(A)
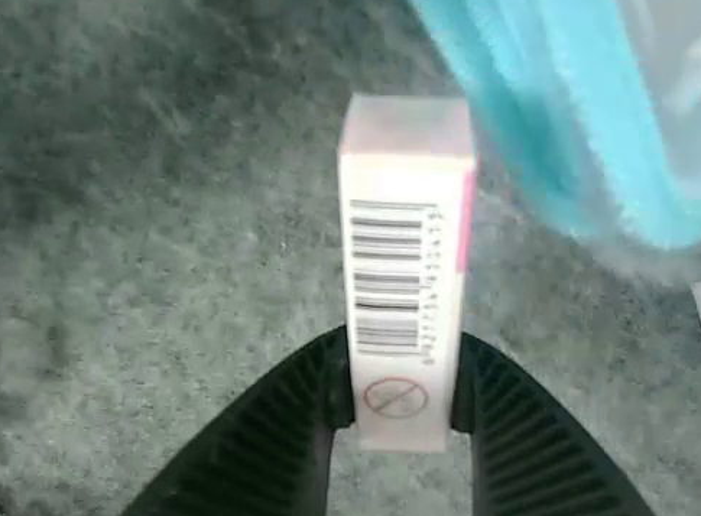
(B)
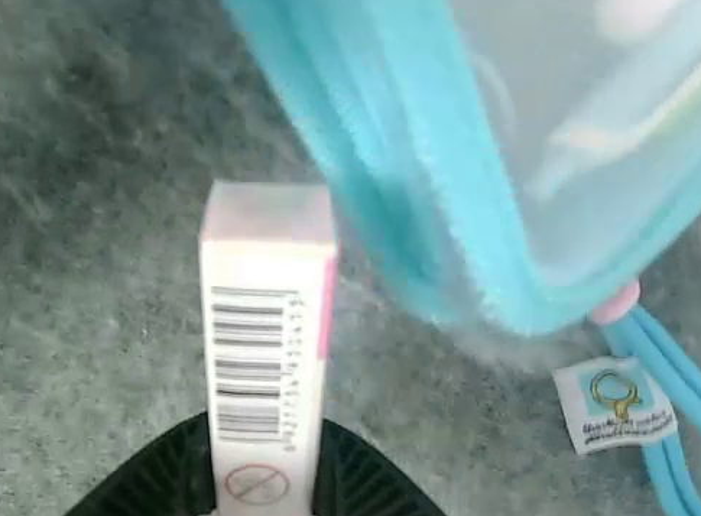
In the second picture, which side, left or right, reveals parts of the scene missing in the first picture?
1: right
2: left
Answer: 1
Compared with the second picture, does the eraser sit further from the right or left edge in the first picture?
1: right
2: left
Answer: 2
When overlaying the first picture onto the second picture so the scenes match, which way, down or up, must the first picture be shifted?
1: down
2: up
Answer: 1
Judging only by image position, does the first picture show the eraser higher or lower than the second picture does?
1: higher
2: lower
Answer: 1
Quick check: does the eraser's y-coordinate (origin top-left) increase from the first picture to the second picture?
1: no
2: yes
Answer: 2
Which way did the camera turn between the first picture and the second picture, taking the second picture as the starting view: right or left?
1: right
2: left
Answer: 2
